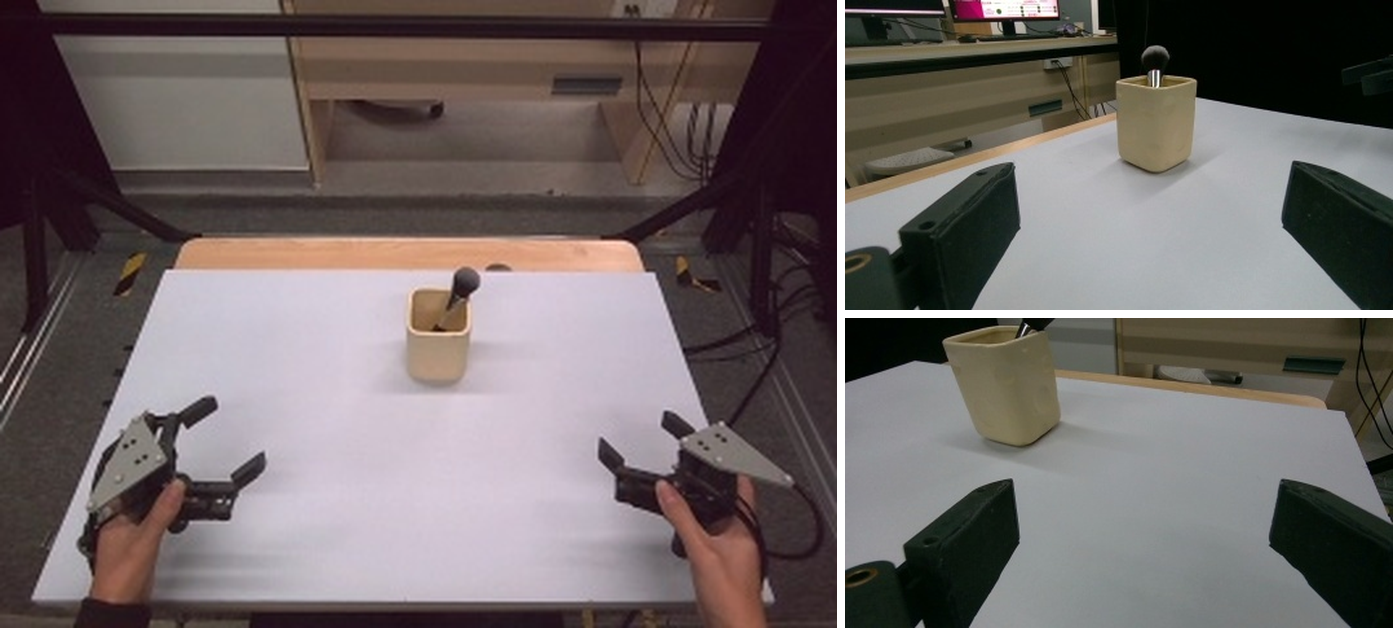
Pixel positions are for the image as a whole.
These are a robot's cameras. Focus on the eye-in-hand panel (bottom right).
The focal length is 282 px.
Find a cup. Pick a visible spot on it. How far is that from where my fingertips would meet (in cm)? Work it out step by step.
Where the fingertips would meet: pixel (1140, 489), depth ≈ 11.2 cm
Cup: pixel (1004, 383), depth ≈ 26.1 cm
Forward = object depth - fingertip depth = 26.1 - 11.2 = 14.9 cm
Right of the fingertips ≈ -11.5 cm
Down from the fingertips ≈ -9.0 cm
Straight-line distance = √(forward² + right² + down²) = √(14.9² + (-11.5)² + (-9.0)²) = 20.9 cm
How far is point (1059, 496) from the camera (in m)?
0.245
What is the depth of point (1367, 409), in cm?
119.6
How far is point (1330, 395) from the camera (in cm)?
159.9
